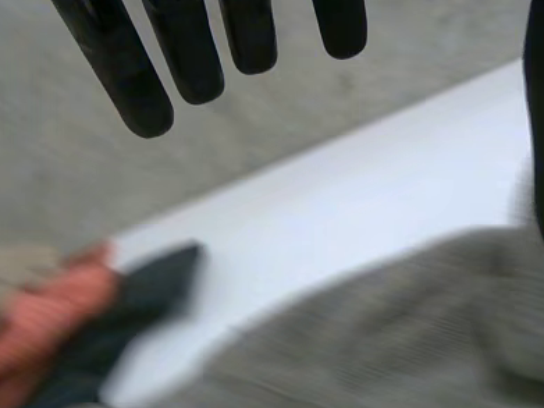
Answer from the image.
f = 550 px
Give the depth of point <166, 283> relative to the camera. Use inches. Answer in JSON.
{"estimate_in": 17.4}

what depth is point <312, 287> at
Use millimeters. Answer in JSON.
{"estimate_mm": 405}

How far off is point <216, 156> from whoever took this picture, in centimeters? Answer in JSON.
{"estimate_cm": 75.0}

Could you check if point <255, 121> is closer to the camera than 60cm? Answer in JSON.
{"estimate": false}

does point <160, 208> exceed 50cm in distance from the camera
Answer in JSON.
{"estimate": true}

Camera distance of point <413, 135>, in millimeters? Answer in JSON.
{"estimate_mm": 683}

